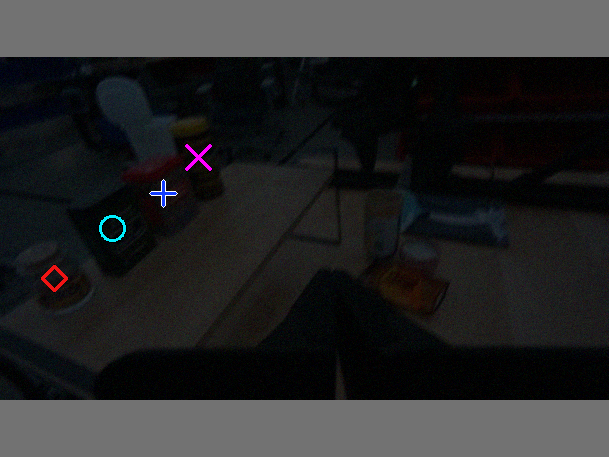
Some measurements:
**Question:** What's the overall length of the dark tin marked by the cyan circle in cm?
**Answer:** Around 8.4 centimeters.

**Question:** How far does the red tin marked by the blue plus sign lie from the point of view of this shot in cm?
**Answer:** Around 34.6 centimeters.

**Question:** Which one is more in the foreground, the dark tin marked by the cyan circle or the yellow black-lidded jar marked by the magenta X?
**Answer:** The dark tin.

